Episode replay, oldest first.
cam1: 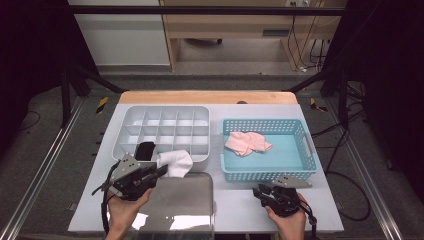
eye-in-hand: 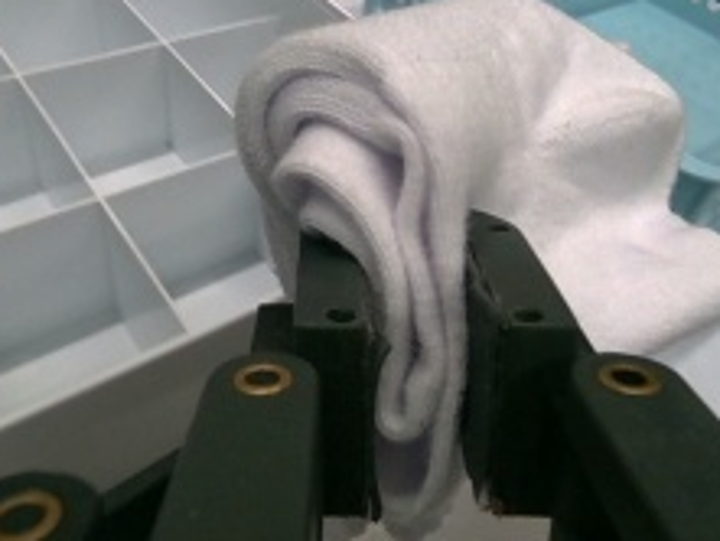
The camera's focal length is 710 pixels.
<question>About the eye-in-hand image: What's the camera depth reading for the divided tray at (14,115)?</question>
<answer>Seen from the camera, the divided tray at (14,115) lies at a depth of 26.8 cm.</answer>
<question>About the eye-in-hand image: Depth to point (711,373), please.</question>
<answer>The range from the camera to point (711,373) is 28.8 cm.</answer>
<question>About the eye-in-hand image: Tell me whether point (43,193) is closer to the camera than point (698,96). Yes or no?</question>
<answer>yes</answer>
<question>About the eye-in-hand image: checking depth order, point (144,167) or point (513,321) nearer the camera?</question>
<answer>Between point (144,167) and point (513,321), the one that comes first in depth is point (513,321).</answer>
